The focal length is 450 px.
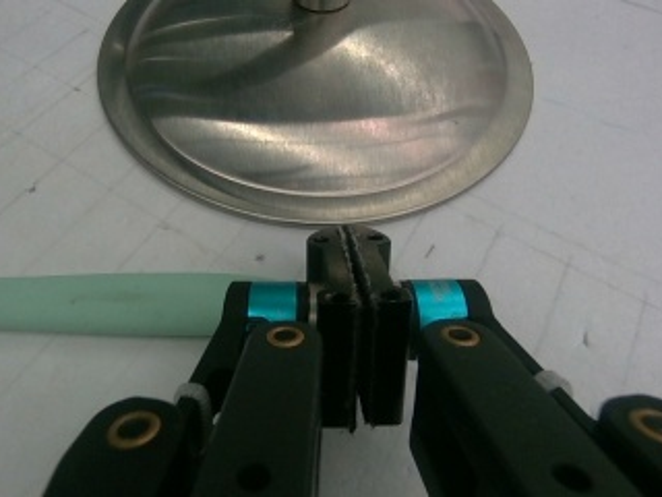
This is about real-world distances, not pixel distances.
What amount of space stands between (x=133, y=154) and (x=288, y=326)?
0.09 m

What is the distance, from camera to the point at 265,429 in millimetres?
50

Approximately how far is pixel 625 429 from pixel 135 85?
0.15m

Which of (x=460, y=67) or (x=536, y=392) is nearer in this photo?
(x=536, y=392)

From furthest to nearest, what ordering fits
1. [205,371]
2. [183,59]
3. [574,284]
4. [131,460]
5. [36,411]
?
[183,59] > [574,284] > [36,411] > [205,371] > [131,460]

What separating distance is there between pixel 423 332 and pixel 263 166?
74 millimetres

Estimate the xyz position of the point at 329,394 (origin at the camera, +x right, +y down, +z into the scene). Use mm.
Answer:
(0, 25, 76)

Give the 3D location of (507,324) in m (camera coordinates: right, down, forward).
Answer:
(0.043, 0.019, 0.114)

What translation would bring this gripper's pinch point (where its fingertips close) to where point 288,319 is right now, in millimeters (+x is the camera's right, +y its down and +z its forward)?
(-8, 6, -35)

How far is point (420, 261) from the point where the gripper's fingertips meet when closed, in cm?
2.4

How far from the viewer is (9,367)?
0.10 m

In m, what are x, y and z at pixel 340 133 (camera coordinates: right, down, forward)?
(0.003, -0.034, 0.134)

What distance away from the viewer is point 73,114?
0.14m

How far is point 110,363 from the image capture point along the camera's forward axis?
0.328 feet

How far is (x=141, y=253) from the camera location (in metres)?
0.11

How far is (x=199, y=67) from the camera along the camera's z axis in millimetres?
143

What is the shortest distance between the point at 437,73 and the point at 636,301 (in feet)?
0.28

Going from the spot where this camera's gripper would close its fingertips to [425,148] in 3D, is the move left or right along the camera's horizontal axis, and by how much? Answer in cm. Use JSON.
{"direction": "right", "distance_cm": 2.7}

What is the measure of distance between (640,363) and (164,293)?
4.55 inches

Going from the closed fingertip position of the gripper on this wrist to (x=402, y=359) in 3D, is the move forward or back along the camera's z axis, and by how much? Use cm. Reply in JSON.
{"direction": "back", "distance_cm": 3.6}

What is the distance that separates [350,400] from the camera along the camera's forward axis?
3.02 inches

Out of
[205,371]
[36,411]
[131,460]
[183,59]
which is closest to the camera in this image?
[131,460]

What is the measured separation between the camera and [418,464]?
74mm

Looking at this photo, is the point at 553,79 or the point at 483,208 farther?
the point at 553,79

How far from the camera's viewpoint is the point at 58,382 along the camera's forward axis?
0.318 ft

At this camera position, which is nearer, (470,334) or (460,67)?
(470,334)
